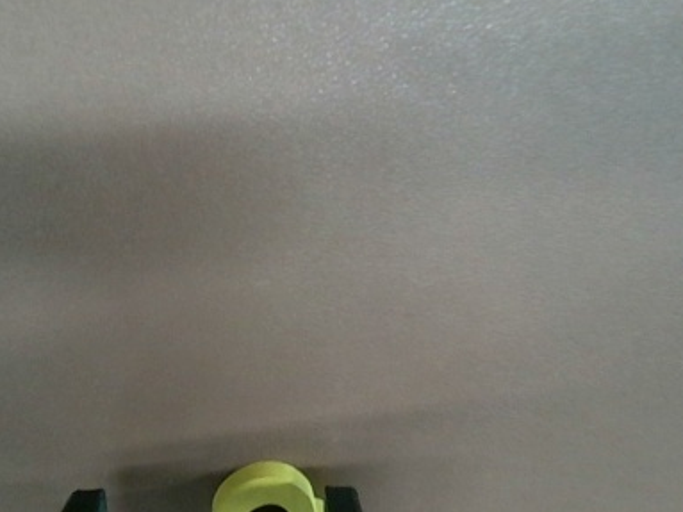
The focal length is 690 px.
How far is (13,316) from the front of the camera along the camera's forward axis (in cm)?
14.3

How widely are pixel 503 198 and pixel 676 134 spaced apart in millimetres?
41

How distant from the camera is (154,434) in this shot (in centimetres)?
15.5

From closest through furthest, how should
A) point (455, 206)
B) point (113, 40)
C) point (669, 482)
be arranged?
point (113, 40), point (455, 206), point (669, 482)

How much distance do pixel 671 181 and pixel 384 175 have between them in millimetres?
66

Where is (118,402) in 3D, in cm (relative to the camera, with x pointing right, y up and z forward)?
(-5.1, -3.3, 15.2)

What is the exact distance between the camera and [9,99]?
0.133 m

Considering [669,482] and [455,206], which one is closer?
[455,206]

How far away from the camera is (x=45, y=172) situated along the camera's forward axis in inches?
5.42

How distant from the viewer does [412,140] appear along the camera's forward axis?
15.1cm

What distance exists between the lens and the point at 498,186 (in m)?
0.157

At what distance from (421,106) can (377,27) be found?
0.019m

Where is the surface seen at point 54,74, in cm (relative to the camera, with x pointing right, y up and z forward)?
(-5.8, 3.7, 13.4)

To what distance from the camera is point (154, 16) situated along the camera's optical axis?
135mm

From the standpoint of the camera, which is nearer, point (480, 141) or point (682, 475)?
point (480, 141)

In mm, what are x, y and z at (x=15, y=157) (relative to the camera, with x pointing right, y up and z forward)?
(-67, 20, 136)

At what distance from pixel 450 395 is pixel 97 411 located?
0.270 ft

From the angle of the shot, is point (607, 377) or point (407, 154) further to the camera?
point (607, 377)

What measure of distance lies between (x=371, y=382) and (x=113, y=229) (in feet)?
0.224

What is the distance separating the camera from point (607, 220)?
0.536 ft

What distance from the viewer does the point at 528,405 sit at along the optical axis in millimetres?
171

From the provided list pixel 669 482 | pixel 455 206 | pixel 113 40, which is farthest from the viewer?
pixel 669 482

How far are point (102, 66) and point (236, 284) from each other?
5.3 centimetres
